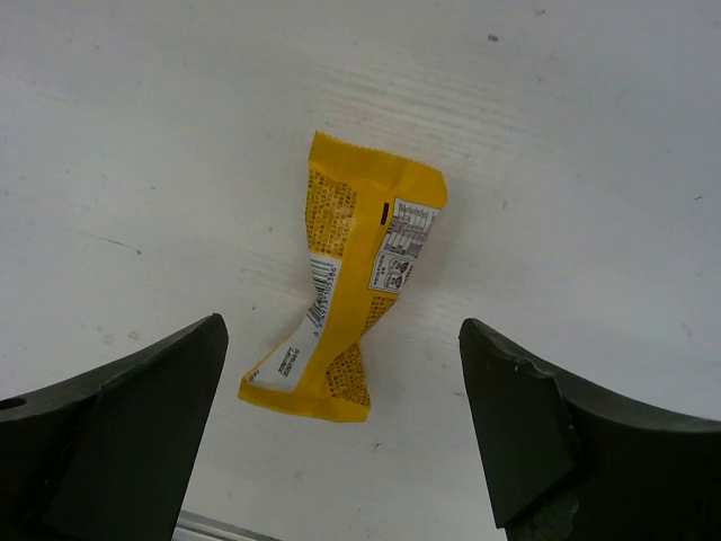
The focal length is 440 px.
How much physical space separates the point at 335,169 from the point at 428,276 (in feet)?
0.245

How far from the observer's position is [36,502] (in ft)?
0.213

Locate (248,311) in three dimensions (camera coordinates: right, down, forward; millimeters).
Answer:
(-59, 18, 234)

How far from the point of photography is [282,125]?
0.207m

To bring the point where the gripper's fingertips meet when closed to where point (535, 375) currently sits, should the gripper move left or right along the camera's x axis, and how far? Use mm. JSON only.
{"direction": "right", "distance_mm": 43}

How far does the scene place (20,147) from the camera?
0.722 feet

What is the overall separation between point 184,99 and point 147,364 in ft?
0.511

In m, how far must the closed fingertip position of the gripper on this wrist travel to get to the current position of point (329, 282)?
0.036

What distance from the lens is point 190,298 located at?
0.234 metres

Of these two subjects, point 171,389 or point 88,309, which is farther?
point 88,309

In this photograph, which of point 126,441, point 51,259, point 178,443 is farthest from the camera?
point 51,259

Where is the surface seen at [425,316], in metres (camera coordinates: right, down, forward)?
(0.033, 0.020, 0.226)

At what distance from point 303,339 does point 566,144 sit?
5.78 inches

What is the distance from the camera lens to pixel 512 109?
19.8 cm

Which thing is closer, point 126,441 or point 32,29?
point 126,441

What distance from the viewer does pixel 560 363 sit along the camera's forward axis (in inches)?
8.93

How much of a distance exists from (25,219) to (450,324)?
0.752ft

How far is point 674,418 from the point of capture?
0.070 metres

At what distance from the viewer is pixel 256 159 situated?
0.697 feet

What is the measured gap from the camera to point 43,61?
208 mm

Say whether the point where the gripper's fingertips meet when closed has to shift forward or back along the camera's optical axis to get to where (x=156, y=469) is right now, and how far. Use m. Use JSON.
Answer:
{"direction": "back", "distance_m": 0.051}

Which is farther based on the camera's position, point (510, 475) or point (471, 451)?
point (471, 451)

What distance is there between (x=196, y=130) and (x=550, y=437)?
20.1cm

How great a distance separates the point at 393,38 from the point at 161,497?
7.55 inches

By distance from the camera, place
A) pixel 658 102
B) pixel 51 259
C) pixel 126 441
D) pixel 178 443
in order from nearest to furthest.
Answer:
pixel 126 441 < pixel 178 443 < pixel 658 102 < pixel 51 259

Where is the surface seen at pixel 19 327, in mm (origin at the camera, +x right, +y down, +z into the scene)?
(-194, 29, 248)

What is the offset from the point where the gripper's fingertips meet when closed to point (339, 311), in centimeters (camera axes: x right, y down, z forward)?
(-0.3, -0.2, 3.6)
